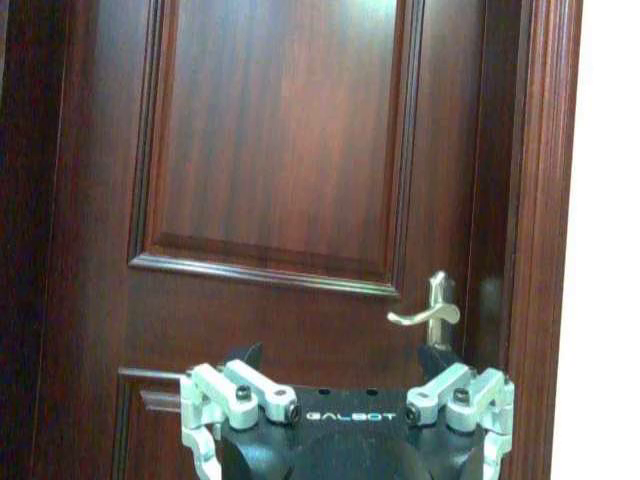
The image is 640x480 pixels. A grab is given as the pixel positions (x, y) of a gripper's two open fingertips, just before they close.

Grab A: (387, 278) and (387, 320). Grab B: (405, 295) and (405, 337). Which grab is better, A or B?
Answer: B

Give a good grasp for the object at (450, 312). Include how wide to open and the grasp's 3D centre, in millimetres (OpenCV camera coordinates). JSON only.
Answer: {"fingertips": [[417, 299], [417, 327]], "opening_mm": 35, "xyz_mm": [151, 86, 532]}

